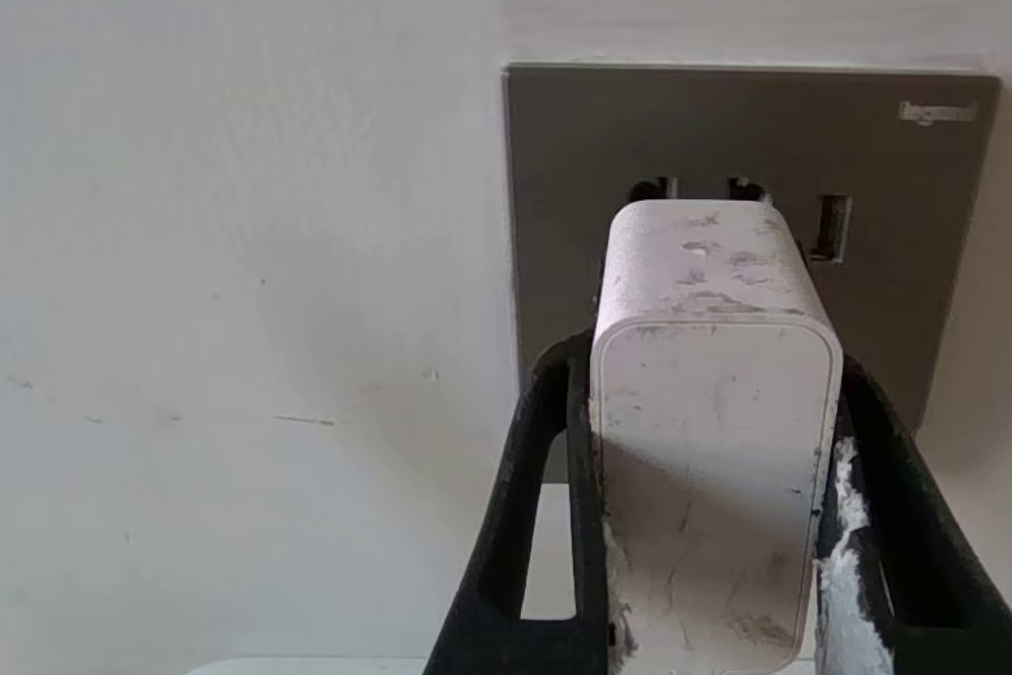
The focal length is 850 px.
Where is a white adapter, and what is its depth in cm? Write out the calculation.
Location: (716, 445)
Edges: (595, 435), (828, 441)
Apparent size = sqrt((828 - 595)^2 + (441 - 435)^2) = 233 px
Actual size ≈ 2.7 cm
Distance from the camera = focal length * actual size / apparent size = 850 * 2.7 / 233 = 9.8 cm
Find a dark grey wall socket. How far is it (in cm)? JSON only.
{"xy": [912, 250], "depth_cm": 16.0}
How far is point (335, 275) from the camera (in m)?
0.170
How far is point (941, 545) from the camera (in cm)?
8.6
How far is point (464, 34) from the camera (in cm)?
14.7
